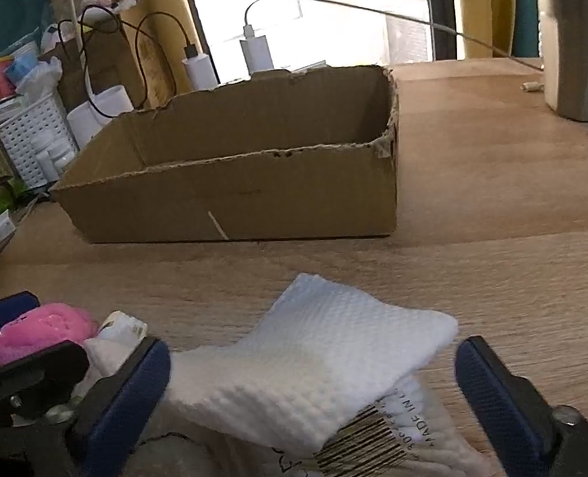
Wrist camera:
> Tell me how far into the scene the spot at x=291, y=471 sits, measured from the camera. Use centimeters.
10.2 cm
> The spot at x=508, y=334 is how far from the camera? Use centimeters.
14.7 cm
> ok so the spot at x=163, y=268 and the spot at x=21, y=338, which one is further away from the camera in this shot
the spot at x=163, y=268
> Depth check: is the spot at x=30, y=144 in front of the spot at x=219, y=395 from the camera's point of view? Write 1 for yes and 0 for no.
0
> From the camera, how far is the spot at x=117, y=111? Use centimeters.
42.7 cm
